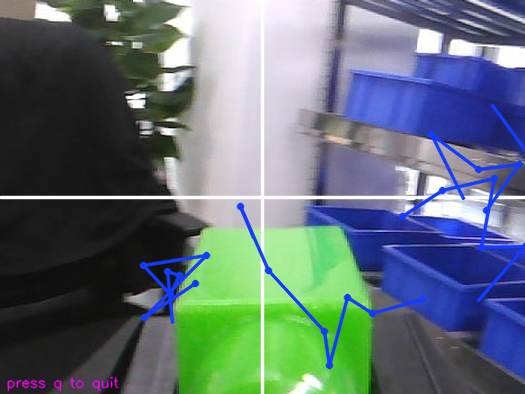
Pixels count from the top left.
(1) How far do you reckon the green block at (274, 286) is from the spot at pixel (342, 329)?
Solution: 1.3 centimetres
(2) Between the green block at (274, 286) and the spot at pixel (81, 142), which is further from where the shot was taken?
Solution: The spot at pixel (81, 142)
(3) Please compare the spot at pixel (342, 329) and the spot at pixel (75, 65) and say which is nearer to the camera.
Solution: The spot at pixel (342, 329)
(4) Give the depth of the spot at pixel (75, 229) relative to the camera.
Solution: 122.1 centimetres
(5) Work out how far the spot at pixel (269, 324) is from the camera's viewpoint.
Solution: 8.2 centimetres
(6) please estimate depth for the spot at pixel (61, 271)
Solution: 117.9 centimetres
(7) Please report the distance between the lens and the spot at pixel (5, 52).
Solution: 133.9 centimetres
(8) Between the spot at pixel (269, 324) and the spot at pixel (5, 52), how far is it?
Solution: 144.5 centimetres
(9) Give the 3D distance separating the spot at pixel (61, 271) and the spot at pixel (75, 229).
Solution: 9.8 centimetres
